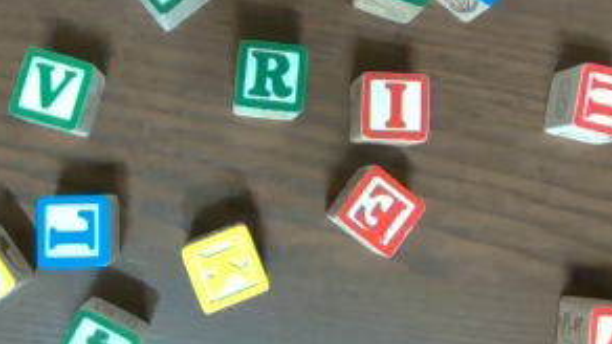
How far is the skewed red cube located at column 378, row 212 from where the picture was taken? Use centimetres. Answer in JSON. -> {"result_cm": 30.0}
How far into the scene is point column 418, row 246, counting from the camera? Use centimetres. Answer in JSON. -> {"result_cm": 33.2}
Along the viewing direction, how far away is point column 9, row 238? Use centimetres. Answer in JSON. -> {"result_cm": 30.5}
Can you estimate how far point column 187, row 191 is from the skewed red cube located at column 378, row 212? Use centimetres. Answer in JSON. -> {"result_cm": 8.9}
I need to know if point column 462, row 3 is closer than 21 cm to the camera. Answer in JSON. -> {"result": false}
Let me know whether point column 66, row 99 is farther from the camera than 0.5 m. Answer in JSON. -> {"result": false}
